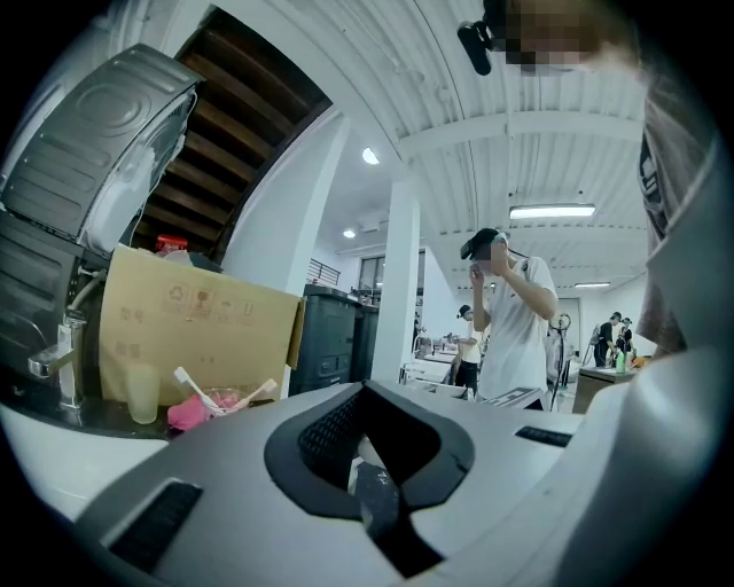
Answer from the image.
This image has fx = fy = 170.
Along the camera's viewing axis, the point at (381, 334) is 1.34 m out.
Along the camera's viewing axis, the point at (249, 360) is 0.41 m out.
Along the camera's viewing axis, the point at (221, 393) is 0.28 m out.
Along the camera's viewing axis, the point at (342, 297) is 1.10 m out.
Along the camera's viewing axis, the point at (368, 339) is 1.62 m out.
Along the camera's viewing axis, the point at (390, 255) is 1.46 m out.
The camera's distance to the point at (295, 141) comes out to 1.35 m.
